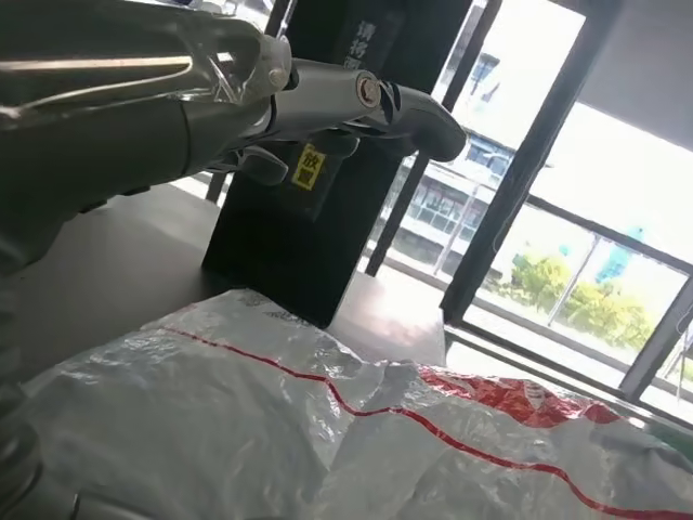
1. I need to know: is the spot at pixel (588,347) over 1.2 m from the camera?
Yes.
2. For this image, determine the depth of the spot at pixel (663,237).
2.45 m.
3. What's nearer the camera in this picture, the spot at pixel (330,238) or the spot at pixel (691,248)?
The spot at pixel (330,238).
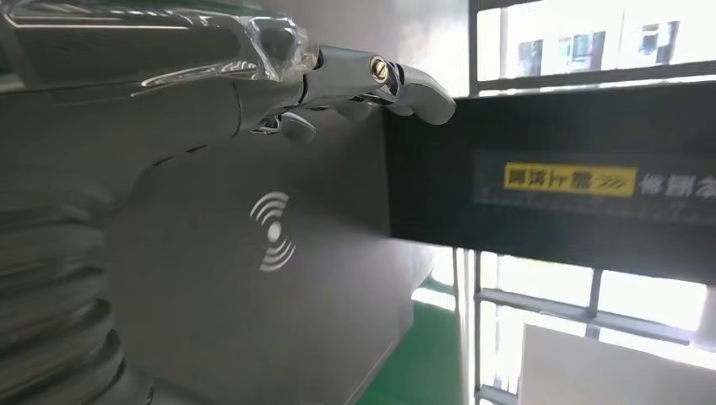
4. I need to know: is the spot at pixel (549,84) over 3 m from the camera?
No.
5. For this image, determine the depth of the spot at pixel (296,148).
0.27 m.
